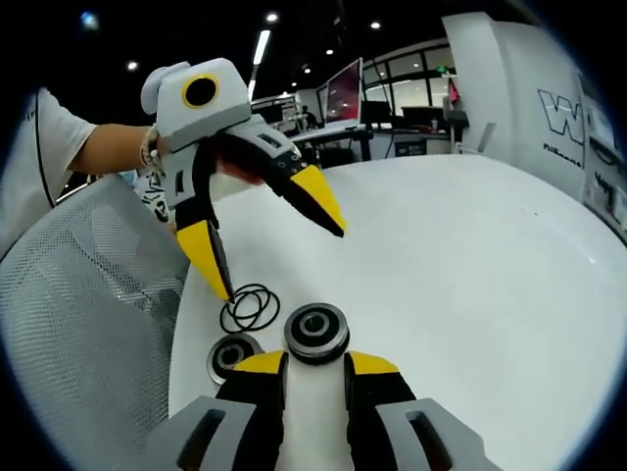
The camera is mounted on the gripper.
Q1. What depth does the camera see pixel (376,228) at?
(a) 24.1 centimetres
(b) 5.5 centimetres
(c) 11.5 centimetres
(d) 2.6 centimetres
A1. a

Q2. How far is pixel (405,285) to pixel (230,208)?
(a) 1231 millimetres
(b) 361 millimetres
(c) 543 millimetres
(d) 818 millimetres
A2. b

